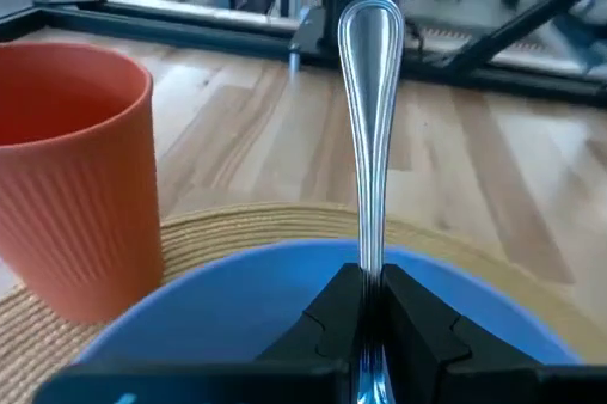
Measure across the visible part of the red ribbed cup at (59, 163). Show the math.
Real size ≈ 12.5 cm
Edges: (59, 43), (59, 314)
Apparent size = 314 - 43 = 271 px
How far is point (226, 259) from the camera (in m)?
0.132
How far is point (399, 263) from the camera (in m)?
0.145
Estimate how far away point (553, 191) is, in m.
0.334
